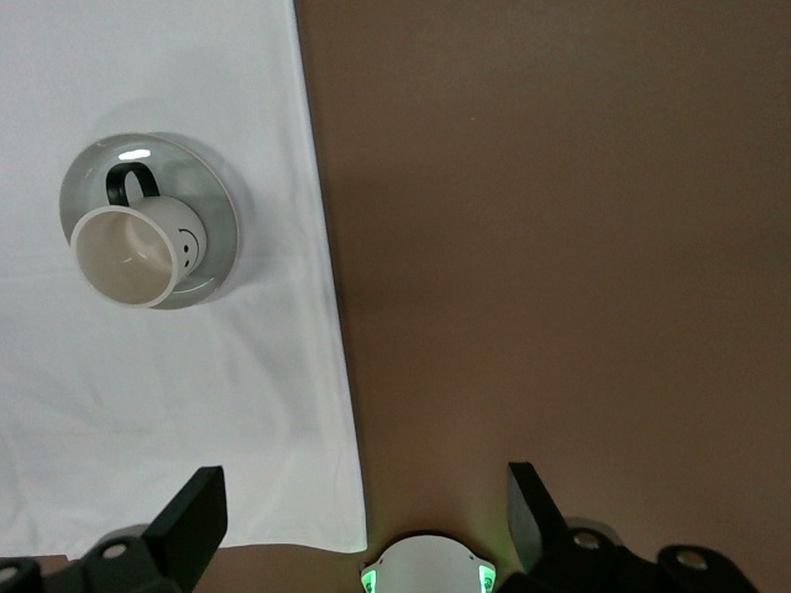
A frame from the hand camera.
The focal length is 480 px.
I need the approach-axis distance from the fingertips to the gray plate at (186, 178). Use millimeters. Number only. 336
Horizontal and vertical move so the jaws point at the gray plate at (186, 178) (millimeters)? left 200 and up 143
